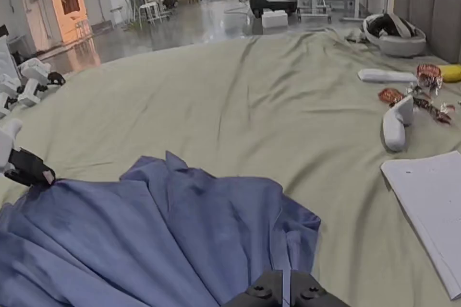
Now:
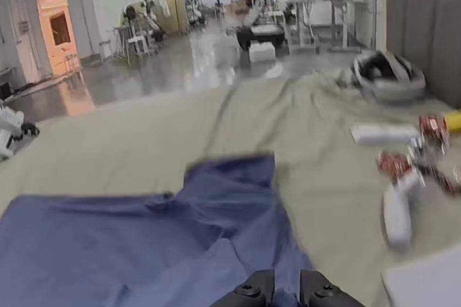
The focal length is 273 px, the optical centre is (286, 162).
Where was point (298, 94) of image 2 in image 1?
[312, 46]
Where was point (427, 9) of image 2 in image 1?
out of view
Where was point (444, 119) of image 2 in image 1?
[439, 69]
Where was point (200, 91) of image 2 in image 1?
[221, 42]
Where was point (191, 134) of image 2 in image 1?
[217, 73]
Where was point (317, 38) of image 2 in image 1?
[329, 8]
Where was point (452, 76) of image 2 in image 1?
[449, 36]
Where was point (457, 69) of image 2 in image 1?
[454, 29]
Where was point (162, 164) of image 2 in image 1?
[192, 94]
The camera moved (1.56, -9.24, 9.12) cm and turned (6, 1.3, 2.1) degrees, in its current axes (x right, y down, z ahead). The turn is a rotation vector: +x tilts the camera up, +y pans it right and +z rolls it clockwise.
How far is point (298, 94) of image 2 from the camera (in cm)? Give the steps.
Match in image 1: (312, 46)
Lens distortion: too large to triangulate
Depth by eye ≈ 78.8 cm
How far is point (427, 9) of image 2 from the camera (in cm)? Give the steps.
Match in image 1: out of view, so can't triangulate
Depth by eye ≈ 64.2 cm
